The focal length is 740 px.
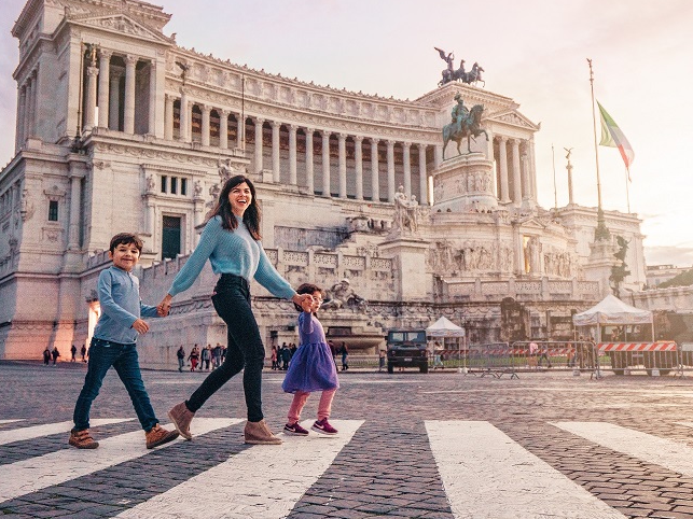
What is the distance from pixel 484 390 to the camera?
50.9 feet

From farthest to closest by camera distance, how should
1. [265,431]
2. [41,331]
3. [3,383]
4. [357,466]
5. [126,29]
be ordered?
[126,29], [41,331], [3,383], [265,431], [357,466]

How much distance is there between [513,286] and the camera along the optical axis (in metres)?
38.2

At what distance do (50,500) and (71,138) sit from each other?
52.8 metres

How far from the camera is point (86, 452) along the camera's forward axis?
238 inches

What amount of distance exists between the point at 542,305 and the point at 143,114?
130 ft

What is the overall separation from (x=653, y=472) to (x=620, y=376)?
19529 mm

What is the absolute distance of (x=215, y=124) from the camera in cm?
7748

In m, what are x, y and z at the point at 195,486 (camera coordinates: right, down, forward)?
(-0.92, 1.38, 4.56)

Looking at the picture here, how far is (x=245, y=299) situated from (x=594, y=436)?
3.52 meters

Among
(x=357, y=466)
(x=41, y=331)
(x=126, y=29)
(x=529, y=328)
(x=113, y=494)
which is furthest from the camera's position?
(x=126, y=29)

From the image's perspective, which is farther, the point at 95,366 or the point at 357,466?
the point at 95,366

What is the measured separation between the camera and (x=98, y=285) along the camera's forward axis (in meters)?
6.67

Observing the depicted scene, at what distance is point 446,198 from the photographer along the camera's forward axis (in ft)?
184

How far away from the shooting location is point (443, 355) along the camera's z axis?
31.8 metres

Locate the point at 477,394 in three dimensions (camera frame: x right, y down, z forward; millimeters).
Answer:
(2489, 2552, 14041)

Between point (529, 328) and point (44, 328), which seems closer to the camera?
point (529, 328)

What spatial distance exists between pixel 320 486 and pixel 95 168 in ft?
152

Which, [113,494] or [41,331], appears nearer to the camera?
[113,494]

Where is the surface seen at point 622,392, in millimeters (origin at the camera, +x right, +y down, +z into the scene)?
(5426, 2610, 14568)

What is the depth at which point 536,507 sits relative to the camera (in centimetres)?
385

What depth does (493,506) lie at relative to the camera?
153 inches

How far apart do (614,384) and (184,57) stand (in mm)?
59584
